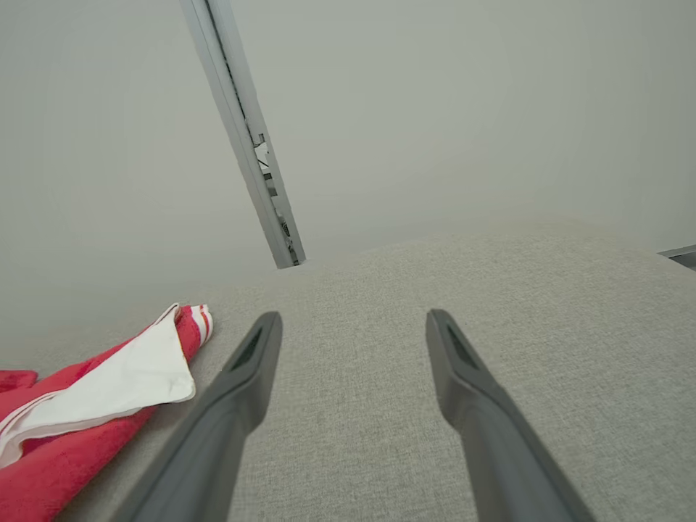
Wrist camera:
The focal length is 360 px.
What's the depth of pixel (x=684, y=41) in this frame? Measure in millimetres.
641mm.
Which lies at a shorter distance from the camera: pixel (x=694, y=343) or pixel (x=3, y=374)?
Pixel (x=694, y=343).
Roughly how far is pixel (x=684, y=41) from pixel (x=694, y=343) in the actual scene? Measure in millimetres.
718mm.
